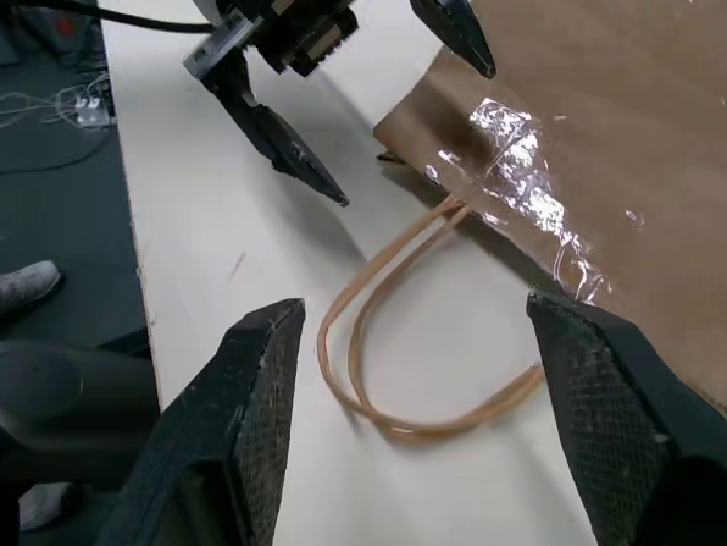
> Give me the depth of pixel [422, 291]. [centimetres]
around 20.2 centimetres
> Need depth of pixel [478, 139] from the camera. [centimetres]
around 21.3 centimetres
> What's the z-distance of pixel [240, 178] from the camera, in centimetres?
around 25.2 centimetres
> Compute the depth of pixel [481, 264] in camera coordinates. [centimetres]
around 20.5 centimetres
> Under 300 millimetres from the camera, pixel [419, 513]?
yep
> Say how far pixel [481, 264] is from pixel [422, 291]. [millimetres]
around 28 millimetres
